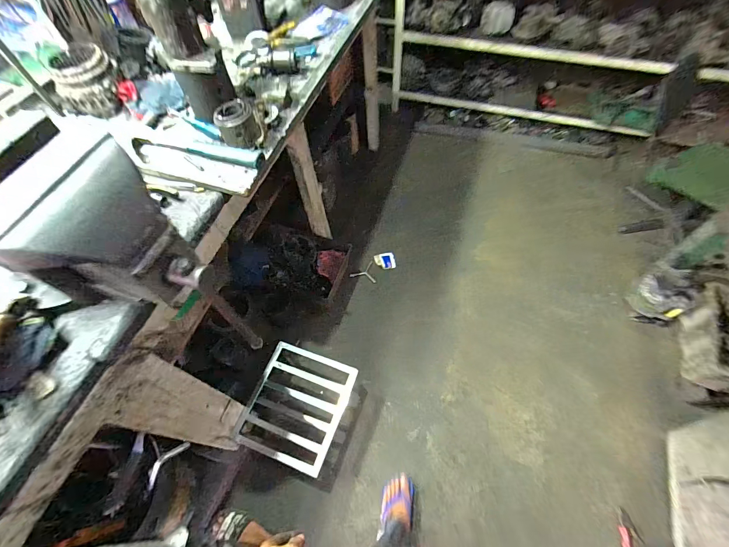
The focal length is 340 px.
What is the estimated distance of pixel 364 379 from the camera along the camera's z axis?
1359 mm

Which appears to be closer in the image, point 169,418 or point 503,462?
point 169,418

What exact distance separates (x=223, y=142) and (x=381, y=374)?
0.985 m

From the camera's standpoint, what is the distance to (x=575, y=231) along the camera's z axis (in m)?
1.876

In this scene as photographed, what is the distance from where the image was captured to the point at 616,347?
146.9 cm

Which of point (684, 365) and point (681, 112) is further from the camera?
point (681, 112)

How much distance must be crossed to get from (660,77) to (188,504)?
2677 millimetres

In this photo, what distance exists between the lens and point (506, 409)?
1310 millimetres

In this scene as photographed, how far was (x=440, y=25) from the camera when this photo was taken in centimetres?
182.0

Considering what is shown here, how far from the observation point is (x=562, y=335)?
151.5 centimetres

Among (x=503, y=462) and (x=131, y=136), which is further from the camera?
(x=503, y=462)

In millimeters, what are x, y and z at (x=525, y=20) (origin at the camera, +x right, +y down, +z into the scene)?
(831, -1311, 1763)

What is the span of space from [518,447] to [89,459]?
4.533ft

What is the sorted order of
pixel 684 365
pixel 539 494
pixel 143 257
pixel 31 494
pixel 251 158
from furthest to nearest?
pixel 684 365 → pixel 539 494 → pixel 251 158 → pixel 31 494 → pixel 143 257

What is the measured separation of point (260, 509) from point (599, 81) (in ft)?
9.144

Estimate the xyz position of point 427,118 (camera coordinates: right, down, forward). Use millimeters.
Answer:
(424, -1046, 2302)

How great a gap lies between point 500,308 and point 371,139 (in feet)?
3.843

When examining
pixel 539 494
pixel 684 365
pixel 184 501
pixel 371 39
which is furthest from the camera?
pixel 371 39

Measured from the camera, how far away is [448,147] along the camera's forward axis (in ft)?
7.369

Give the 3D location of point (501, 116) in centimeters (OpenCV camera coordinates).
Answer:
(87.7, -100.4, 218.5)

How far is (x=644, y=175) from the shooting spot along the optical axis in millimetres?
1899

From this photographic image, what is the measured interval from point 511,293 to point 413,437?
0.810m

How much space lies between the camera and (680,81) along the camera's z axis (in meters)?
1.642
